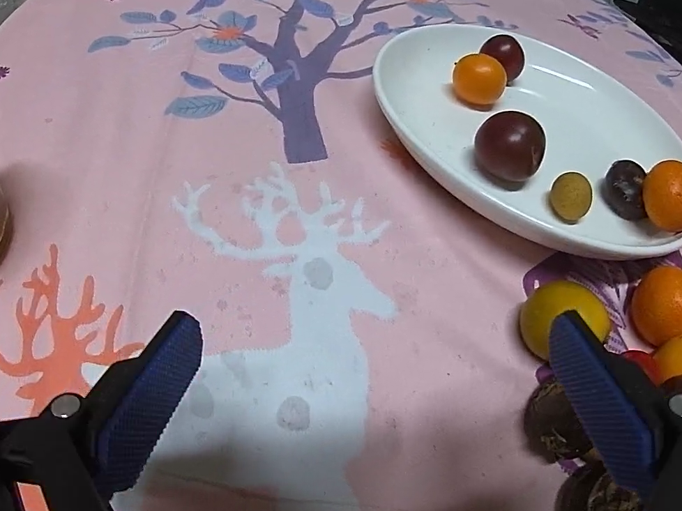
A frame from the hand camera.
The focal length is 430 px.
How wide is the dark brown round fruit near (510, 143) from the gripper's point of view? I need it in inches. 1.6 in
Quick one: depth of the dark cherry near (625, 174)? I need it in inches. 9.6 in
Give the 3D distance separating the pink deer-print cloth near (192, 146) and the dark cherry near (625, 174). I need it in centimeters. 27.1 cm
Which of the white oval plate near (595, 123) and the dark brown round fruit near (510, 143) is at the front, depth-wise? The dark brown round fruit
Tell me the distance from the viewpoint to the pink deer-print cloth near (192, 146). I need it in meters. 0.237 m
